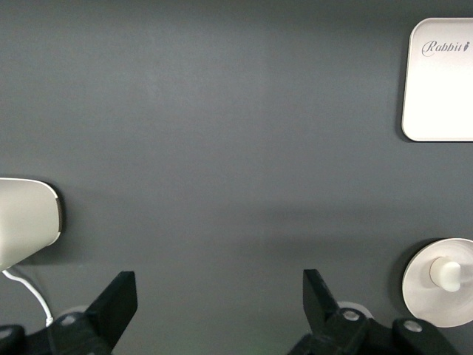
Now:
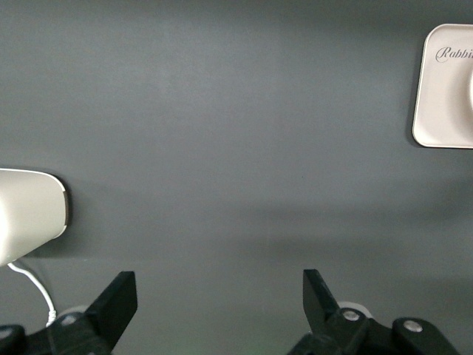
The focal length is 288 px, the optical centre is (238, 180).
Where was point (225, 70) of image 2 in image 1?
[212, 72]
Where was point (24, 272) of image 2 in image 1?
[19, 280]
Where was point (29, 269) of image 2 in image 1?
[24, 277]
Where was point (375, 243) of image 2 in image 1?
[370, 240]
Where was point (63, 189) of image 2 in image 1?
[56, 196]
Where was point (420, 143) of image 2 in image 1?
[410, 137]
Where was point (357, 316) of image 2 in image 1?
on the gripper
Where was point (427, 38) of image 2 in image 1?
[412, 32]
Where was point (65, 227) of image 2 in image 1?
[59, 234]
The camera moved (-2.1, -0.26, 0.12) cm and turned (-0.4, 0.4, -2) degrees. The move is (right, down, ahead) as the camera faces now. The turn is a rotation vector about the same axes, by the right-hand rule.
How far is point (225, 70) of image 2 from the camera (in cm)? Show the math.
Same point in image 1: (212, 72)
Lens distortion: small
Without the rotation = (212, 72) rotated by (0.4, -0.4, 2) degrees = (214, 69)
Disparity in x = 214 - 225 = -11 px
Pixels from centre = 214 - 238 = -24 px
Depth = (focal length * move right - pixels from centre * move ahead) / disparity = (288 * (-2.1) - (-24) * 0.12) / (-11) = (-604.8 - (-2.88)) / (-11) = -601.92 / (-11) = 54.7 cm
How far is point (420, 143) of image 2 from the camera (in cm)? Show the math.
Same point in image 1: (410, 137)
Lens distortion: small
Without the rotation = (410, 137) rotated by (0.4, -0.4, 2) degrees = (409, 141)
Disparity in x = 409 - 420 = -11 px
Pixels from centre = 409 - 238 = 171 px
Depth = (focal length * move right - pixels from centre * move ahead) / disparity = (288 * (-2.1) - 171 * 0.12) / (-11) = (-604.8 - 20.52) / (-11) = -625.32 / (-11) = 56.8 cm
